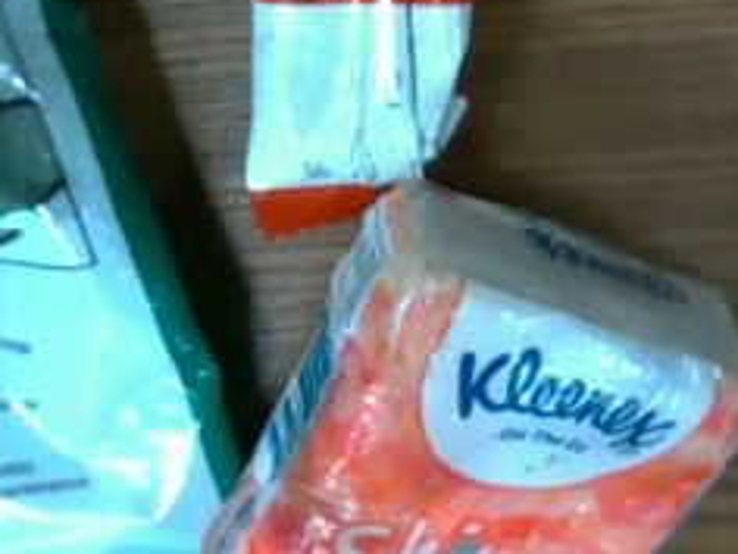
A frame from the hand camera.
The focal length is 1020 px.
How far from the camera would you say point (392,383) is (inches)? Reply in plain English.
Its depth is about 4.8 in.

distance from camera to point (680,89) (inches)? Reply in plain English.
Its depth is about 5.3 in.

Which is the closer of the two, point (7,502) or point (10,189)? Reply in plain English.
Looks like point (10,189).

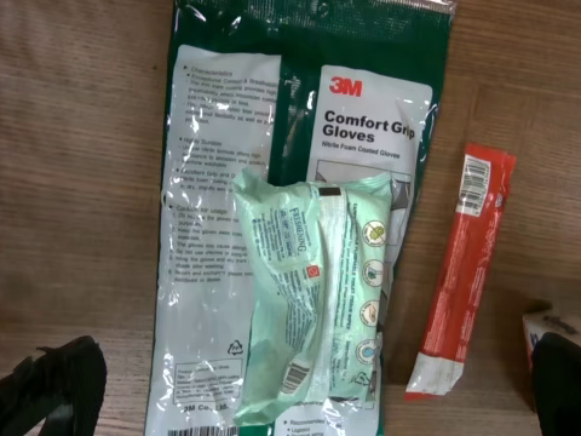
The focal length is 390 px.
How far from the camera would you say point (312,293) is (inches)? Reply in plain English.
Its depth is about 6.9 in.

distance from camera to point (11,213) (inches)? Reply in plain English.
Its depth is about 8.5 in.

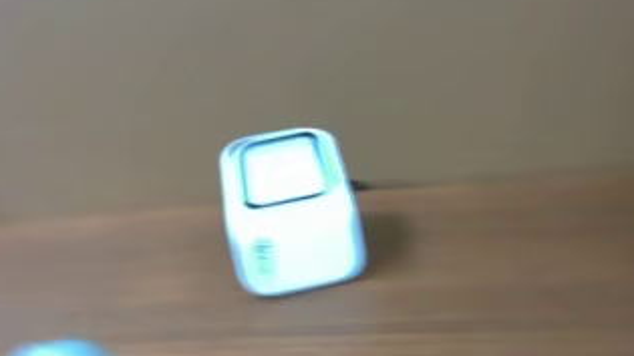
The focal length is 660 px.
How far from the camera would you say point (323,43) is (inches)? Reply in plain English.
Its depth is about 23.3 in.

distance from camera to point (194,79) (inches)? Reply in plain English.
Its depth is about 24.8 in.

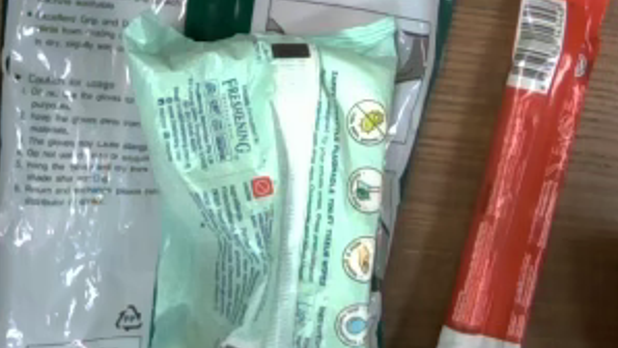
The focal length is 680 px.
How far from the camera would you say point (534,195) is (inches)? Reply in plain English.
Its depth is about 9.0 in.

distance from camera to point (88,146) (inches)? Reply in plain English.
Its depth is about 7.6 in.

